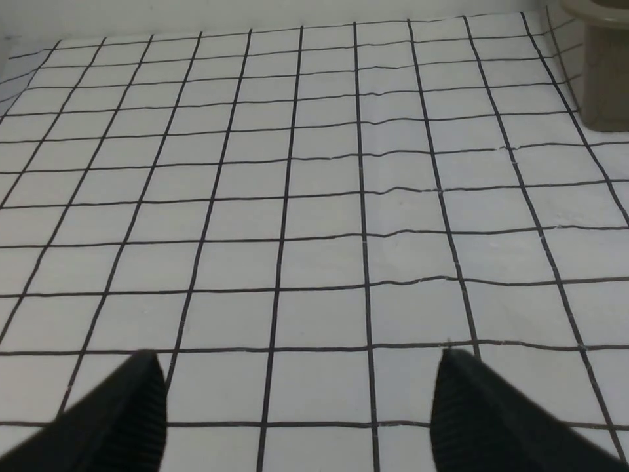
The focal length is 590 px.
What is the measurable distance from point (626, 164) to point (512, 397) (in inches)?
12.81

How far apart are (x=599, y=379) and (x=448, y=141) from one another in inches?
7.56

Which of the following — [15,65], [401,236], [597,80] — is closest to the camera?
[401,236]

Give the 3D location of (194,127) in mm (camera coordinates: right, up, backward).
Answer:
(-90, 82, -444)

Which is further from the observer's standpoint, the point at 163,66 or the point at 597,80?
the point at 163,66

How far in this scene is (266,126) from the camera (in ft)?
1.437

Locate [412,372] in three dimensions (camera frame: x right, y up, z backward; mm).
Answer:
(45, -63, -273)

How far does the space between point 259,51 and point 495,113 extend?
0.216m

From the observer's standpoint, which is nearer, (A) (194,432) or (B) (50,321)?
(A) (194,432)

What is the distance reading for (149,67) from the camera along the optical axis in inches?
20.45

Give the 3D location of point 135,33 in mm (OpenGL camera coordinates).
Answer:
(-174, 197, -572)

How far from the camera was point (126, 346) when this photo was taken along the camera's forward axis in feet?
0.970

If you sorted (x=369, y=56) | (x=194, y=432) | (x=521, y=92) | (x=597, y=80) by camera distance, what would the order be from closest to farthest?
(x=194, y=432), (x=597, y=80), (x=521, y=92), (x=369, y=56)

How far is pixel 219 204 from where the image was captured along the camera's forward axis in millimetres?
374

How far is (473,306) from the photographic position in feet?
0.981

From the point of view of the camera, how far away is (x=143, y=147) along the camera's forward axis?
0.430 m

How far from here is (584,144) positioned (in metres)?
0.390

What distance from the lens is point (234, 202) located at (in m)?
0.375

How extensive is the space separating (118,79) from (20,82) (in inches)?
3.75

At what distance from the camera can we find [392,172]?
0.385 metres

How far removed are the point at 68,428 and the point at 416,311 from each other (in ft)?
0.764

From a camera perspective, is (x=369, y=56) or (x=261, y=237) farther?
(x=369, y=56)

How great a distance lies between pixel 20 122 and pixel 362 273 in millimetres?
321
